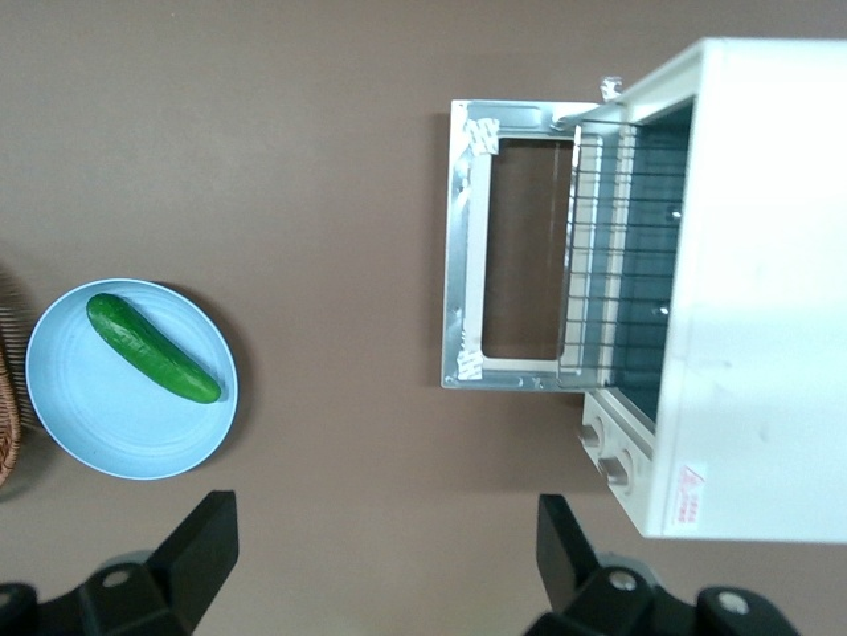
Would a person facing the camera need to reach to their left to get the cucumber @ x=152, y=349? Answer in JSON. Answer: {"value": "no"}
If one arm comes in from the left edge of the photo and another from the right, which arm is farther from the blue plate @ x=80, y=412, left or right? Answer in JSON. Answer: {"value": "right"}
